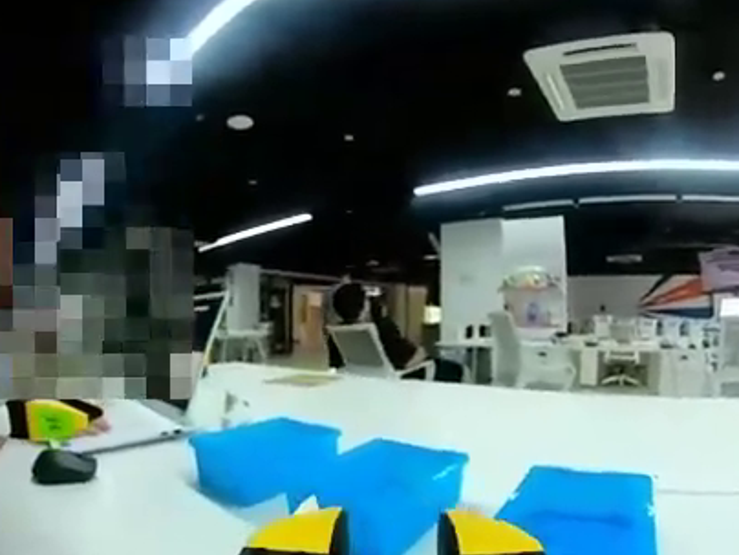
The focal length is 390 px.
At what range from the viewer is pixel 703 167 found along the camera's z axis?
2.57 m

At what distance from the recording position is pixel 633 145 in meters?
2.74

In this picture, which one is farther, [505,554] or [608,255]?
[608,255]

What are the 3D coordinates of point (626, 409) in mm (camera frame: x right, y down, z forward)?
(565, 273, 673)

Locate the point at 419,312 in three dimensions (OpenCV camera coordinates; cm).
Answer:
(63.7, 43.7, 485.3)

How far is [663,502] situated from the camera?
0.880 ft

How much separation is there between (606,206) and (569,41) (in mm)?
3288

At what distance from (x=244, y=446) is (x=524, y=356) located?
2.00m

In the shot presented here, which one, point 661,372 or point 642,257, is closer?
point 661,372

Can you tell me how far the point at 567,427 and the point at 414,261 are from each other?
4379 millimetres

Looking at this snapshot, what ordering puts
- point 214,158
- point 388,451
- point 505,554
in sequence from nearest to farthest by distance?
1. point 505,554
2. point 388,451
3. point 214,158

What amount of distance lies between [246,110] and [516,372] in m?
2.84

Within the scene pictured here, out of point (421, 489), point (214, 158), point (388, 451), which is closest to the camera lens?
point (421, 489)

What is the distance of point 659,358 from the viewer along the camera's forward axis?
2.26 m

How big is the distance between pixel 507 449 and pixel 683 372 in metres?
2.62

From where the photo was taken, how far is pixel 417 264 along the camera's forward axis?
16.222 feet

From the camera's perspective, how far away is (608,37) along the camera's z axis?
152.1 centimetres

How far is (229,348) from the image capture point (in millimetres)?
4886

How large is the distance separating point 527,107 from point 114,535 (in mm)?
3167

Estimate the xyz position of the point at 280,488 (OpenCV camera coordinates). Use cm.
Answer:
(-10.4, 23.3, 38.0)

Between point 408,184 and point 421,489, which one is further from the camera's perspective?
point 408,184

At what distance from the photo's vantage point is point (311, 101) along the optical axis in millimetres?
2811

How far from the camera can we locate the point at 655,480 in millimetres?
324
